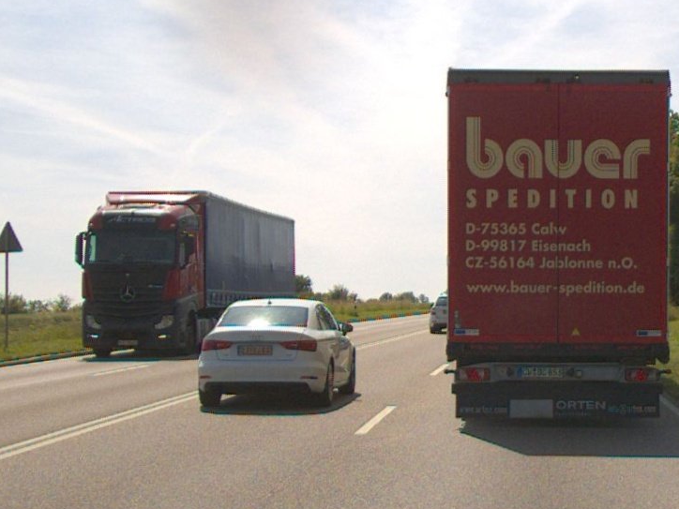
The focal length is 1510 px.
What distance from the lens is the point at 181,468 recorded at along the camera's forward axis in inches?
526

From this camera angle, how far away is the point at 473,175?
55.5ft

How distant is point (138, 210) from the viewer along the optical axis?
131 ft

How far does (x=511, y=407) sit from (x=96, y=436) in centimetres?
450

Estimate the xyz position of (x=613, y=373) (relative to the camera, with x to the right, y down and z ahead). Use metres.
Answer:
(3.09, 1.28, 16.86)

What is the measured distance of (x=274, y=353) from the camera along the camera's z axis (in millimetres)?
18758

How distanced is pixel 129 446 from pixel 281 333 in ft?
12.2

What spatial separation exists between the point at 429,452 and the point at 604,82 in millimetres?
4716

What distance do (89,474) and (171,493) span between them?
1.52 m

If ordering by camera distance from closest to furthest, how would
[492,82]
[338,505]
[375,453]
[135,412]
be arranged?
[338,505] < [375,453] < [492,82] < [135,412]

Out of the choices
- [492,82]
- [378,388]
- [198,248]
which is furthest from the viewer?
[198,248]

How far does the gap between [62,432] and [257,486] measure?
538 centimetres

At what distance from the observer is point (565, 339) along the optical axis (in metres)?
16.8

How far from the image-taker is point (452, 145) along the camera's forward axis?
1690 centimetres

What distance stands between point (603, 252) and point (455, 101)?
231 cm

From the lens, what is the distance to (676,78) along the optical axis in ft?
54.4

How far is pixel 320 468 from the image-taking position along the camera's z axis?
1329cm

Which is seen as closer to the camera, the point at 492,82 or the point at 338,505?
the point at 338,505

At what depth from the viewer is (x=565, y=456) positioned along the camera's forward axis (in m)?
14.0

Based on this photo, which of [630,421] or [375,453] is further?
[630,421]

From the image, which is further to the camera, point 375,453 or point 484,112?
point 484,112

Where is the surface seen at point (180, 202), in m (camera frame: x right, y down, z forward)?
(-4.16, -1.32, 40.94)

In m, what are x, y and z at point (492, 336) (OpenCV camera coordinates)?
(1.70, 0.86, 16.80)
